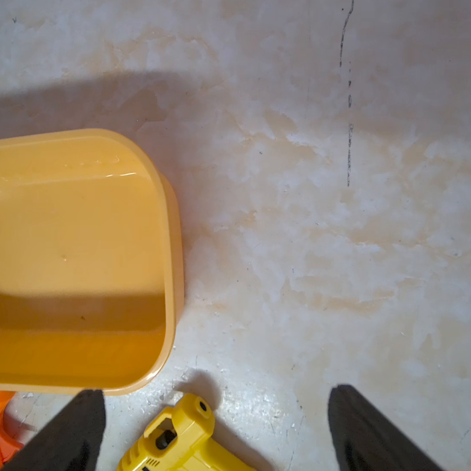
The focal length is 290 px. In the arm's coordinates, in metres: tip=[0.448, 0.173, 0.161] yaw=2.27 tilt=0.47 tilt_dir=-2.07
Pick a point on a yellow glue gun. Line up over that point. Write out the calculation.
Yellow glue gun: pixel (183, 451)
Where the gripper would land: (245, 307)
Gap right in the image ≈ -0.048 m
Gap up in the image ≈ -0.107 m
Image right, in the arm's axes = (cos(yaw), sin(yaw)) = (cos(2.27), sin(2.27)) = (-0.644, 0.765)
Image up, in the arm's axes = (-sin(yaw), cos(yaw)) = (-0.765, -0.644)
Move = gap right × image right + gap up × image up = -0.048 × (-0.644, 0.765) + (-0.107) × (-0.765, -0.644) = (0.113, 0.032) m
Target = tip + move = (0.448, 0.173) + (0.113, 0.032) = (0.561, 0.205) m
Length of the move = √(0.113² + 0.032²) = 0.117 m
Lined up before moving (within 0.02 m)? 0.117 ≥ 0.02, so no
